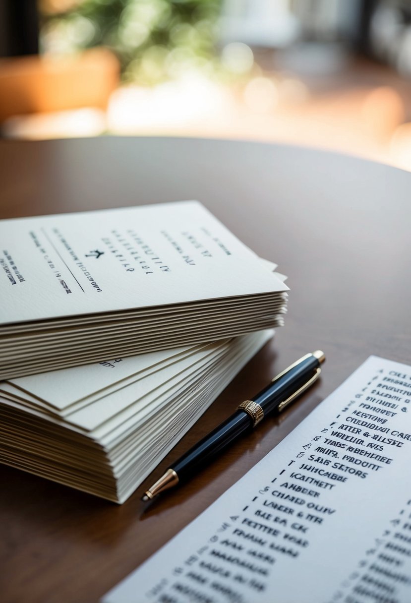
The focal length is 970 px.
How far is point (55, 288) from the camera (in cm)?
52.2
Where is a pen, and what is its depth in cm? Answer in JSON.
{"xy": [243, 420], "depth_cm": 49.9}
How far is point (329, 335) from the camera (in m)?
0.591
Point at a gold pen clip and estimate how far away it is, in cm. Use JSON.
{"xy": [300, 390], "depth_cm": 53.2}
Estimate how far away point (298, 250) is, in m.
0.708
